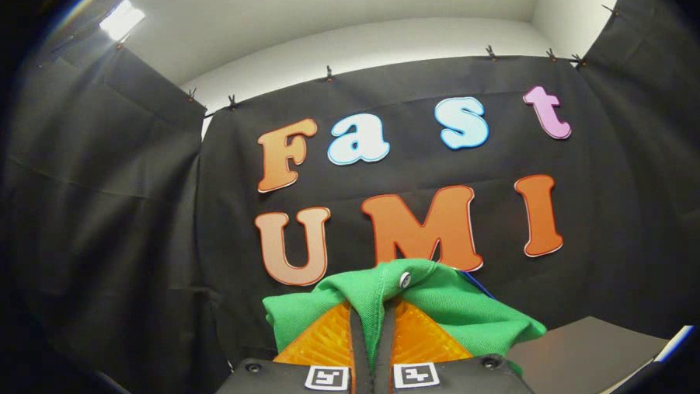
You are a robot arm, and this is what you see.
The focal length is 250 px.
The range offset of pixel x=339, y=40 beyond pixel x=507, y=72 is 0.565 meters.
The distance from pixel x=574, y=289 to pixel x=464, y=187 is 0.648 meters.
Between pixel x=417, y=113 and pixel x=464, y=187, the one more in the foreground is pixel x=464, y=187.
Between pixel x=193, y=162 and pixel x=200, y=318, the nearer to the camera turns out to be pixel x=200, y=318.
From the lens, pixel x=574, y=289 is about 0.597 meters away.
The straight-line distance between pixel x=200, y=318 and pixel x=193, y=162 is 0.924 meters.
